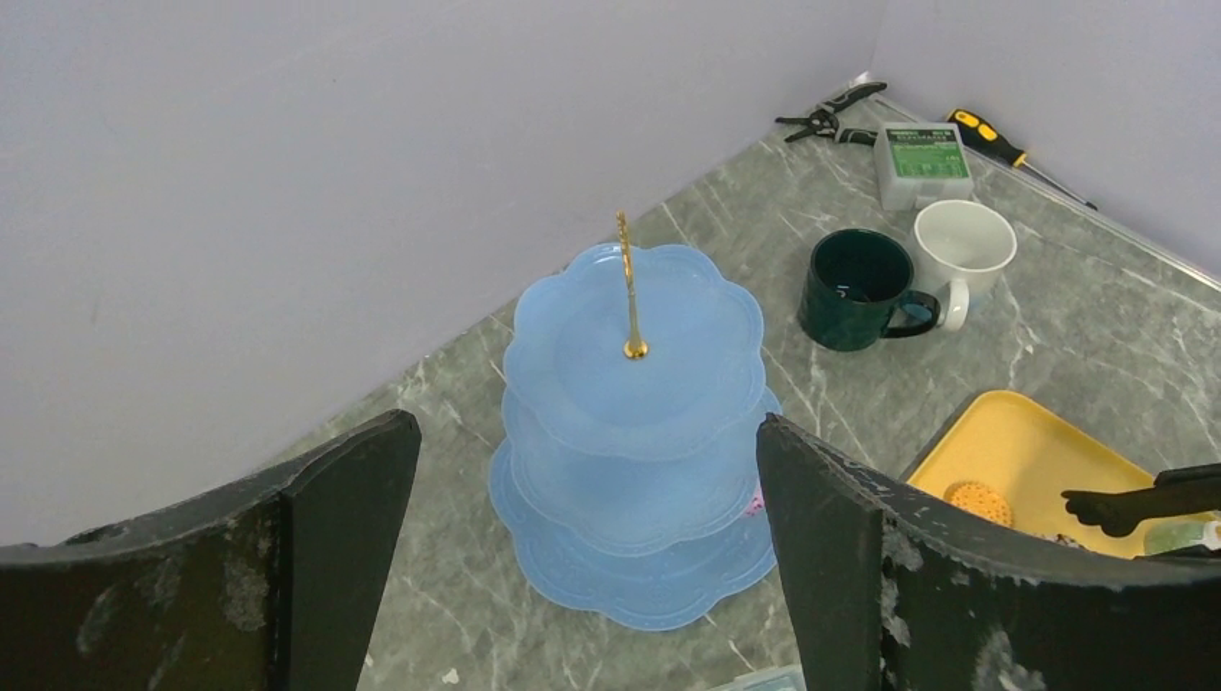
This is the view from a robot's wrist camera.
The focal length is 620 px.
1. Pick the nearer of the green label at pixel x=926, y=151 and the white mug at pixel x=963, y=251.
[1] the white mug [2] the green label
[1]
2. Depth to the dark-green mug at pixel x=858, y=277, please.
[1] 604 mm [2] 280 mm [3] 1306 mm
[1]
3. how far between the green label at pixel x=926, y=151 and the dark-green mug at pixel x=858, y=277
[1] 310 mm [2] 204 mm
[2]
